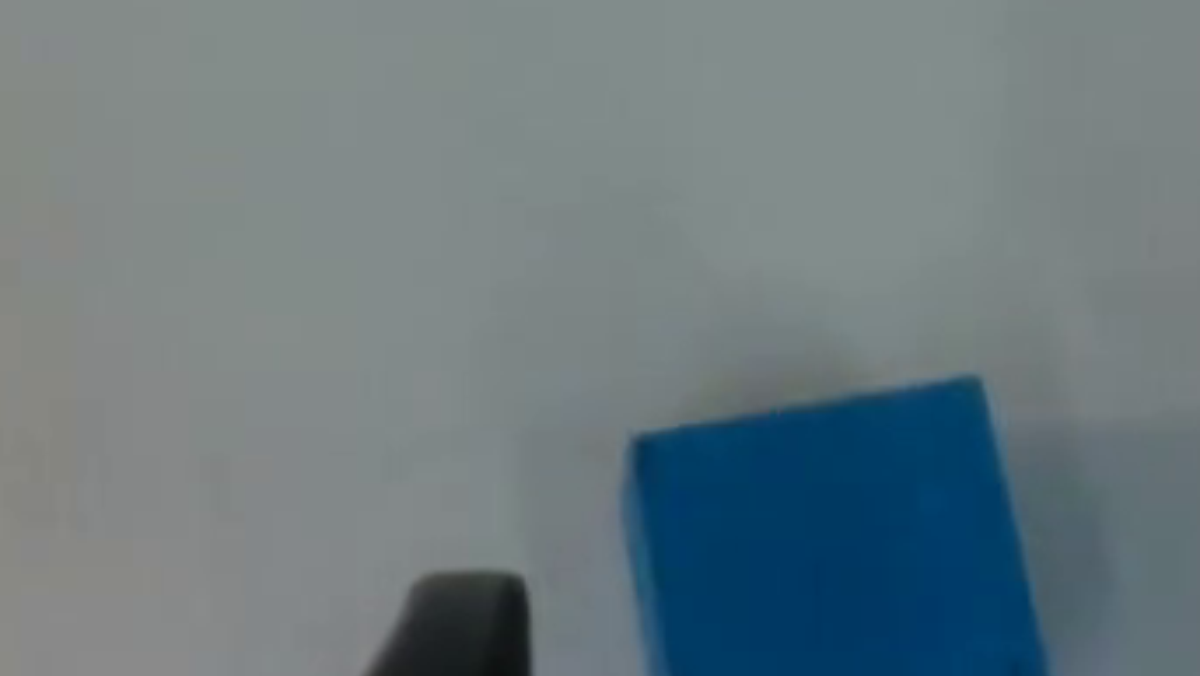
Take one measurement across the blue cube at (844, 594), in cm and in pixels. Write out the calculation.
Physical size ≈ 5.0 cm
Opposite edges: (645, 633), (1019, 560)
Size in pixels = √((1019 - 645)² + (633 - 560)²) = 381 px
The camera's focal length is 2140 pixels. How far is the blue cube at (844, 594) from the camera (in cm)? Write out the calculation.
Distance from the camera = focal length × physical size / size in pixels = 2140 × 5.0 / 381 = 28.1 cm
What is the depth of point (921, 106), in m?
0.357
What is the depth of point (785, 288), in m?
0.346
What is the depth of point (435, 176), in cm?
35.2
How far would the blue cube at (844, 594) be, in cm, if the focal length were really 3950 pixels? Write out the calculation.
Distance from the camera = focal length × physical size / size in pixels = 3950 × 5.0 / 381 = 51.8 cm
